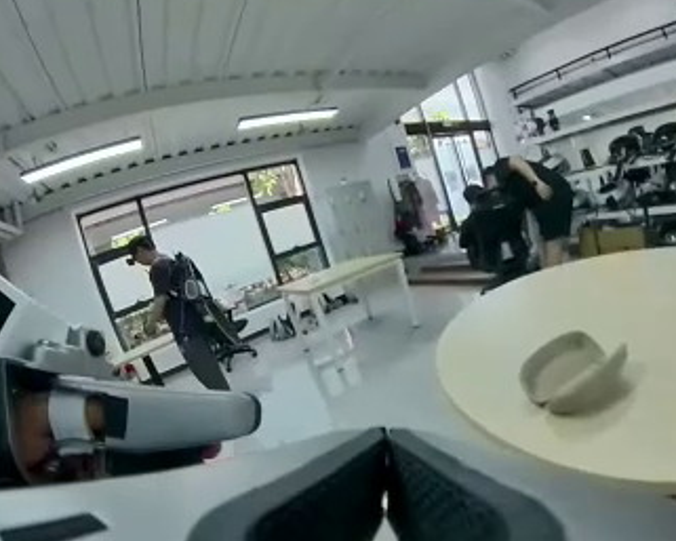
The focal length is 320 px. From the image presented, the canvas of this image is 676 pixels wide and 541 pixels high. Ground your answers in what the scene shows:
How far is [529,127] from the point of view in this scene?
2.622 metres

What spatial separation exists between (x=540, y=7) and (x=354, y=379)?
389.8 cm

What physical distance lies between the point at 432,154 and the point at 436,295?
9.444ft

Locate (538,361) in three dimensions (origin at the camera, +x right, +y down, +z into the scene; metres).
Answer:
(0.325, 0.152, 0.445)

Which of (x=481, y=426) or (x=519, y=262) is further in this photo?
(x=519, y=262)

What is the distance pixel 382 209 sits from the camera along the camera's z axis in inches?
218.53

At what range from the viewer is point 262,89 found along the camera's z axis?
9.980 feet

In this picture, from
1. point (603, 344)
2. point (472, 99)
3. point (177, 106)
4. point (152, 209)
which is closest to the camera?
point (603, 344)

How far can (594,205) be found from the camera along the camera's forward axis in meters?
2.349

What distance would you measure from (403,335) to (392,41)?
310.6cm

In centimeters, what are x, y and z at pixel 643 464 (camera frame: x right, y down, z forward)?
(33.9, 22.7, 22.4)

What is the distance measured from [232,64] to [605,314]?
3350mm

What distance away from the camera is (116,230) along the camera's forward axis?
432.9 centimetres

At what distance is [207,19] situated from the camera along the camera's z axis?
1984 mm

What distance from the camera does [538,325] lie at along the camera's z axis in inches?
26.11

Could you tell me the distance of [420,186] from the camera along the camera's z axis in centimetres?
538.8

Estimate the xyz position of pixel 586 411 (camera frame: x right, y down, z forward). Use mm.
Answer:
(353, 208, 349)

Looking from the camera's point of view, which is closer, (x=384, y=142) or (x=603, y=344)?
(x=603, y=344)

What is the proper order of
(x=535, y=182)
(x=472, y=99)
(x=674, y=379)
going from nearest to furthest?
(x=674, y=379), (x=535, y=182), (x=472, y=99)

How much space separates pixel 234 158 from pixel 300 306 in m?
2.493

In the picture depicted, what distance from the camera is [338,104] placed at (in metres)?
4.209

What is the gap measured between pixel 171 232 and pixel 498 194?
174.98 inches

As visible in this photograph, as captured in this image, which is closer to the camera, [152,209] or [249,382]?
[249,382]
